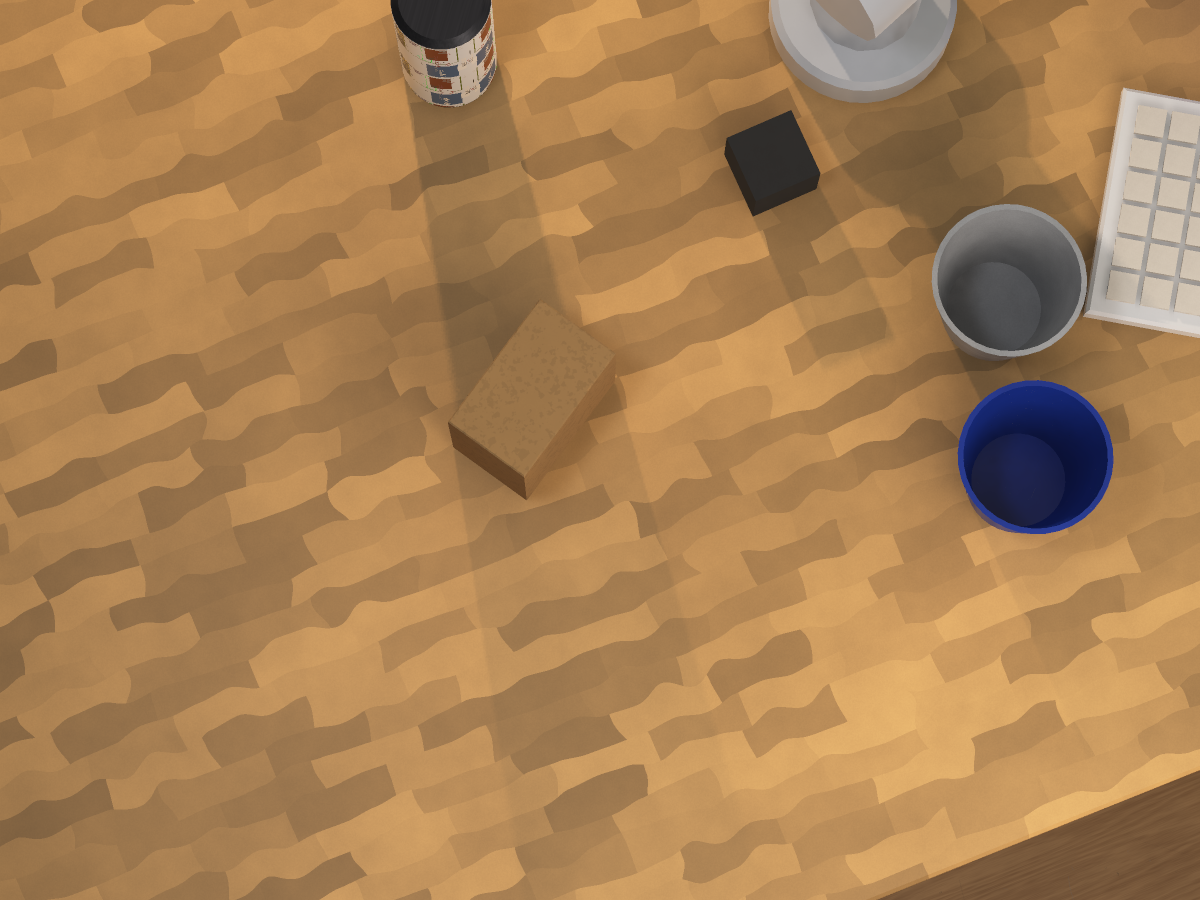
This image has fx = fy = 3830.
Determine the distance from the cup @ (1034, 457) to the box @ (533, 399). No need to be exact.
1 foot
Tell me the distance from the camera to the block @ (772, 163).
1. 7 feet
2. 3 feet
1
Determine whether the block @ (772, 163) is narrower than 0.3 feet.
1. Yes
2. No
1
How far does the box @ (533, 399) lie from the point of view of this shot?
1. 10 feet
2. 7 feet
2
